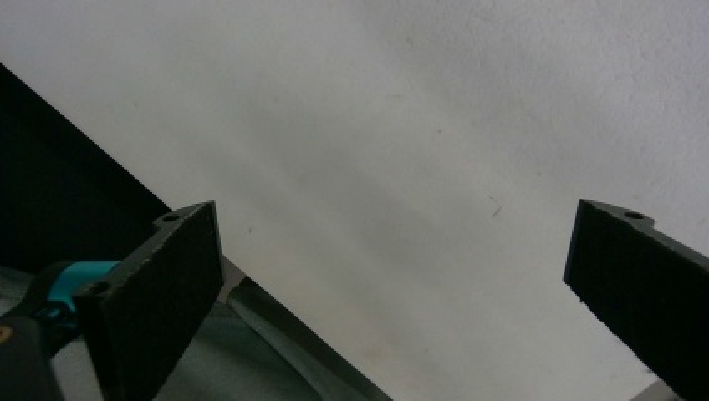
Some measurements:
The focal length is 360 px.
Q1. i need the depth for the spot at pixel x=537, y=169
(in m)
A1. Approximately 0.142 meters.

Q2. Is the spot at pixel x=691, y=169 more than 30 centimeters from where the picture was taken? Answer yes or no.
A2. No

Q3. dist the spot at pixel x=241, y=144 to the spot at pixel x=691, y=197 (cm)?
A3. Around 17.8 centimeters.

